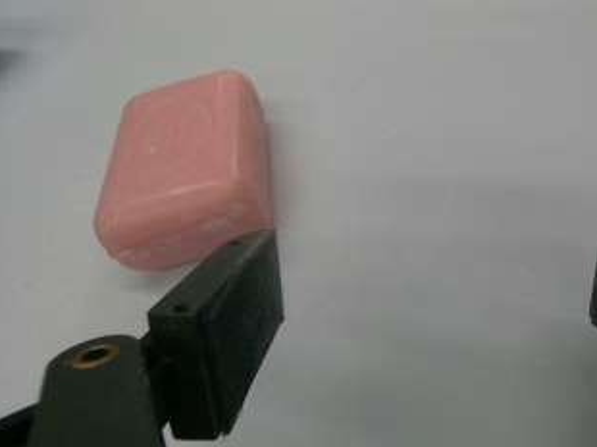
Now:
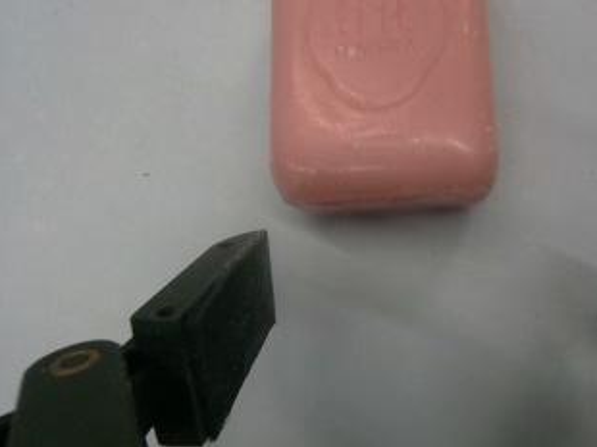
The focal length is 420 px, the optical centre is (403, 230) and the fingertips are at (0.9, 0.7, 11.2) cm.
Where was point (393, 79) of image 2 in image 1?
[176, 159]
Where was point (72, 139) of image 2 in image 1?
out of view
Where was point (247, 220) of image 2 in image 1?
[97, 296]
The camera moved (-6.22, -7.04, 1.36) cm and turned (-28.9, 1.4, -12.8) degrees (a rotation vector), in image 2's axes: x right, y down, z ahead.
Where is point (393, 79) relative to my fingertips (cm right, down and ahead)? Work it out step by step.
In image 1: (176, 159)
Lens distortion: small
Without the rotation = (176, 159) rotated by (28.9, -1.4, 12.8) degrees = (147, -181)
Disparity in y = -181 - 79 = -260 px
Pixels from centre = -181 - 230 = -411 px
Depth = (focal length × move down - pixels from centre × move ahead) / disparity = (420 × (-7.04) - (-411) × 1.36) / (-260) = (-2956.8 - (-558.96)) / (-260) = -2397.84 / (-260) = 9.2 cm
Right of the camera = (x - centre x) × depth / focal length = (393 - 403) × 9.2 / 420 = -0.2 cm
Down from the camera = (y - centre y) × depth / focal length = (79 - 230) × 9.2 / 420 = -3.3 cm
Offset = (right, down, depth) - fingertips = (-0.2, -3.3, 9.2) - (0.9, 0.7, 11.2) = (-1.1, -4.0, -2.0) cm
Between the fingers? no
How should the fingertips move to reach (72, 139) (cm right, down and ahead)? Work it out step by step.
In image 1: out of view, so can't triangulate
Depth by eye ≈ 12.6 cm
Right of the camera ≈ -10.1 cm
Down from the camera ≈ -2.8 cm
Offset = (right, down, depth) - fingertips = (-10.1, -2.8, 12.6) - (0.9, 0.7, 11.2) = (-11.0, -3.5, 1.4) cm
Between the fingers? no
